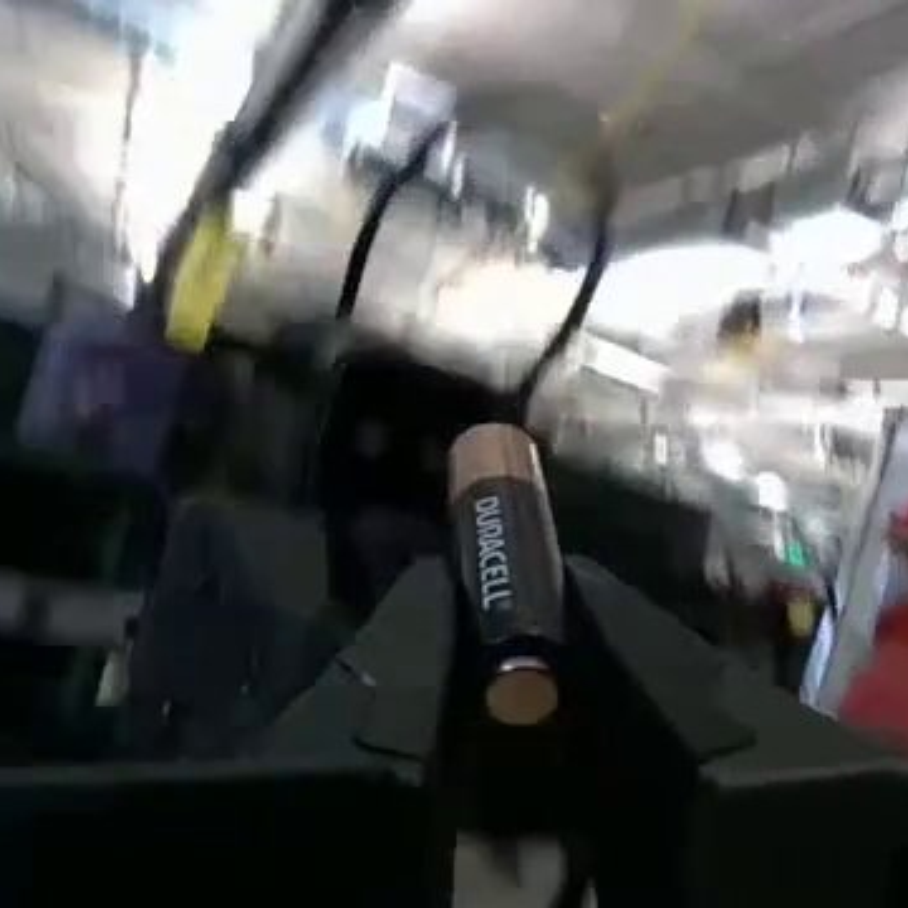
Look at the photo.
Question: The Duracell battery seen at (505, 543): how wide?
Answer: A gripper closing on the Duracell battery seen at (505, 543) needs an opening of about 1.3 cm.

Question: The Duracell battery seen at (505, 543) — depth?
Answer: The Duracell battery seen at (505, 543) has a depth from the camera of 9.8 cm.

